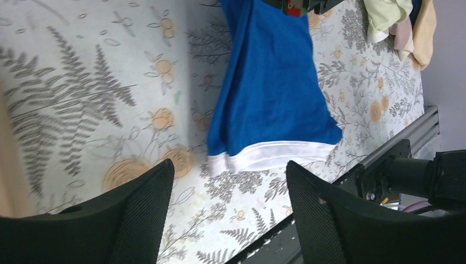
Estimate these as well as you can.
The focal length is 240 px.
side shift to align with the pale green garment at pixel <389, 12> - Right by 0.24 metres.
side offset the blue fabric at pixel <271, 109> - Right by 0.04 metres.
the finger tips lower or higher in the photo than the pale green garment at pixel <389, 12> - Lower.
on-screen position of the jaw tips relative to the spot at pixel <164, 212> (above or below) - Above.
